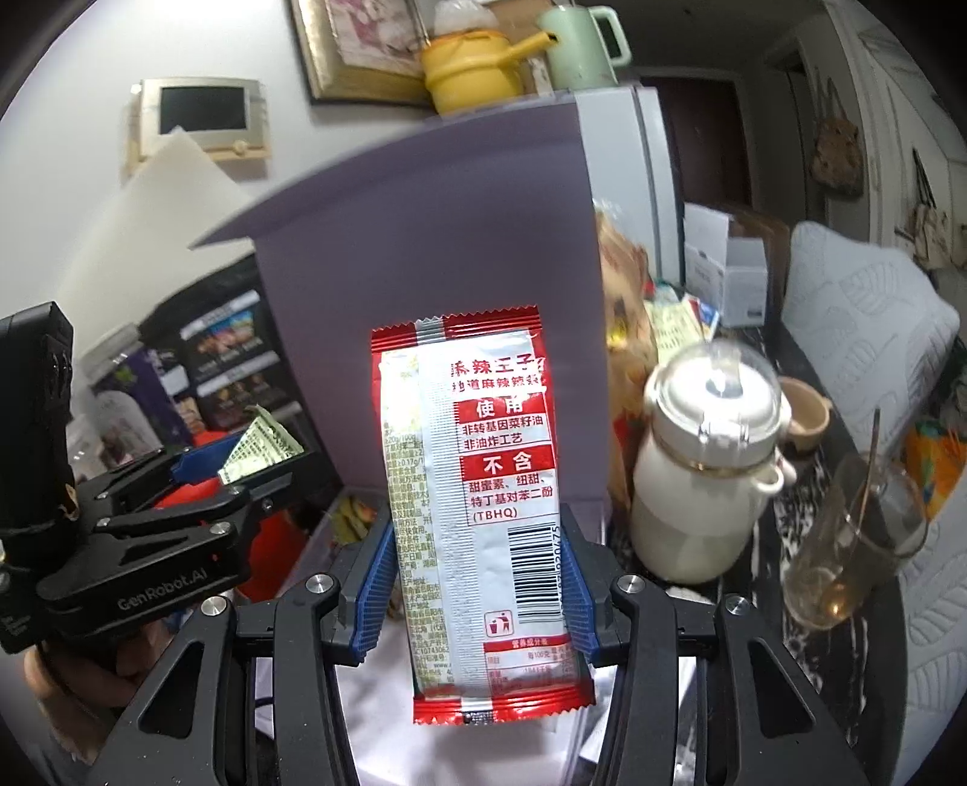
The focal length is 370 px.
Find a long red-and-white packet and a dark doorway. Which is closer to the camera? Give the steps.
Long red-and-white packet: pixel (461, 389), depth ~ 11.0 cm
Dark doorway: pixel (706, 146), depth ~ 220.1 cm
Depths: 11.0 < 220.1
Answer: long red-and-white packet
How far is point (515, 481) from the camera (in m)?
0.10
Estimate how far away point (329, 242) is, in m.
0.19
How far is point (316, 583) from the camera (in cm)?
7.5
